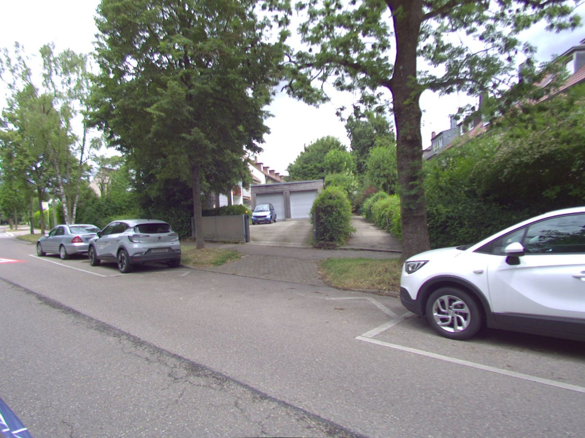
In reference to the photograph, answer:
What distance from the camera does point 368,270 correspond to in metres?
8.35

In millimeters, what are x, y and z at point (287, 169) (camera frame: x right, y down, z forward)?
(-655, -5712, 43354)

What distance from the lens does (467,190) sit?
11438 millimetres

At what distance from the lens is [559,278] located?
3.81 metres

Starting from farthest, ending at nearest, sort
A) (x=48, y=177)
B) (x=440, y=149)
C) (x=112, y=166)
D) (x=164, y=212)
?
(x=440, y=149) → (x=112, y=166) → (x=48, y=177) → (x=164, y=212)

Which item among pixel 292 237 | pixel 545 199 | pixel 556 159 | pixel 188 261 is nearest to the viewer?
pixel 556 159

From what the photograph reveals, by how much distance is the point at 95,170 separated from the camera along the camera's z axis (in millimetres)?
34254

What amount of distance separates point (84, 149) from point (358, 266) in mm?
24232

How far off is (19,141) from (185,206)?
1956cm

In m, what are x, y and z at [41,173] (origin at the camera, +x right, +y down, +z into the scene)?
(-23.15, -4.04, 32.75)

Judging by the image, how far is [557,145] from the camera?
8.68 m

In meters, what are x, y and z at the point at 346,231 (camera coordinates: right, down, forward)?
(2.28, 0.52, 15.53)

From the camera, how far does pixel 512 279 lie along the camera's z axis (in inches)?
161

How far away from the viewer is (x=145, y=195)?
2120 centimetres

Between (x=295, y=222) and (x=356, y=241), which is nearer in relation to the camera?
(x=356, y=241)

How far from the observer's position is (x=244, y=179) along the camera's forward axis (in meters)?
19.6

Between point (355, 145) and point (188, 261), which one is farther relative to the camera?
point (355, 145)

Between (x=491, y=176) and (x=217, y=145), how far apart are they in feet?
26.1

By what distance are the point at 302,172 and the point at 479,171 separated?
27683 mm

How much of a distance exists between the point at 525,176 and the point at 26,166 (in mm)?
34128

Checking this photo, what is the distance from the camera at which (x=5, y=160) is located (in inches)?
1221

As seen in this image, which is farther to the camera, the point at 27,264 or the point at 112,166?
the point at 112,166

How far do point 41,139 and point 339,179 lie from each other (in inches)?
896
